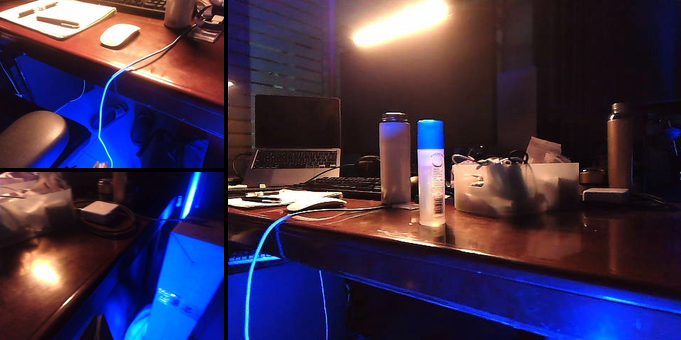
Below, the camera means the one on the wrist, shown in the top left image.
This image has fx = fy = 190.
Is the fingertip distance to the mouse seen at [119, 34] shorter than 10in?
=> no
